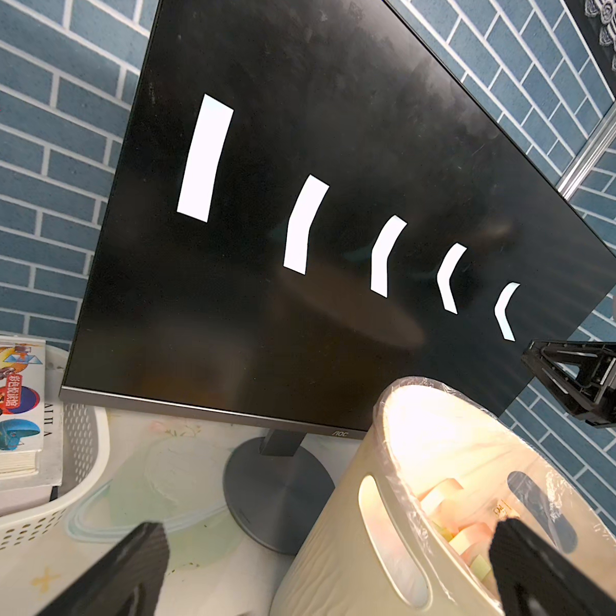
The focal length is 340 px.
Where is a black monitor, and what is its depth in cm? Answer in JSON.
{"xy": [338, 242], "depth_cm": 31.4}
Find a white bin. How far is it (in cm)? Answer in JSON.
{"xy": [434, 439], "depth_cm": 41.6}
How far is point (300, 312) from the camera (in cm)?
34.2
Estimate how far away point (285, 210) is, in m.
0.28
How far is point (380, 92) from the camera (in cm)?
25.6
